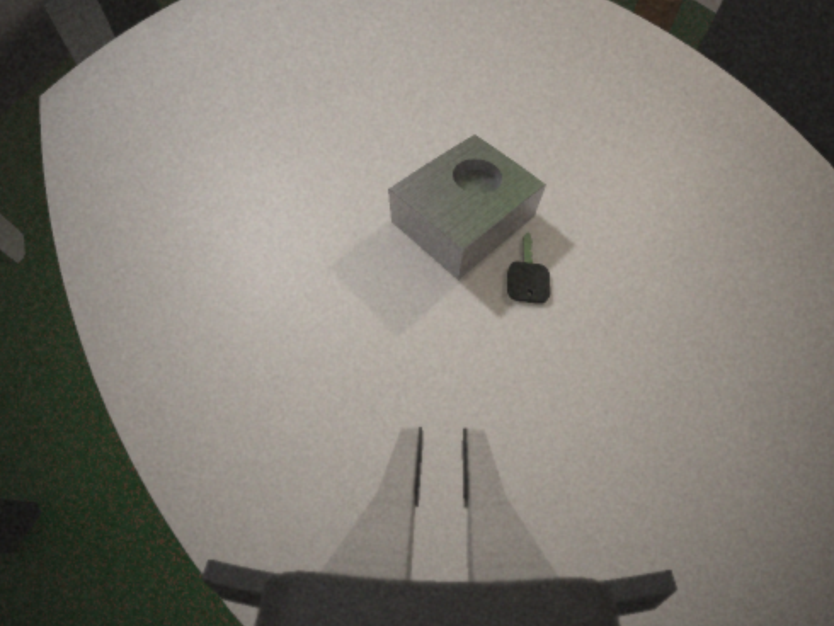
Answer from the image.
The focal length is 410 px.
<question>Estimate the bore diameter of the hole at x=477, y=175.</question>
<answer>Approx. 3.1 cm</answer>
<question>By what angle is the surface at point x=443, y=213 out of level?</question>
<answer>Approx. 0 degrees</answer>
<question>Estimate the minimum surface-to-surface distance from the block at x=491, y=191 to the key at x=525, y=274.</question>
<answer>Approx. 0.6 cm</answer>
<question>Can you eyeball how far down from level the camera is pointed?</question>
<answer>Approx. 66 degrees</answer>
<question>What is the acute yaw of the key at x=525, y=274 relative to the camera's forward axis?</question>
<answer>Approx. 9 degrees</answer>
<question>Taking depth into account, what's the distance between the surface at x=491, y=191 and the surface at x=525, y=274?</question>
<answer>Approx. 5.8 cm</answer>
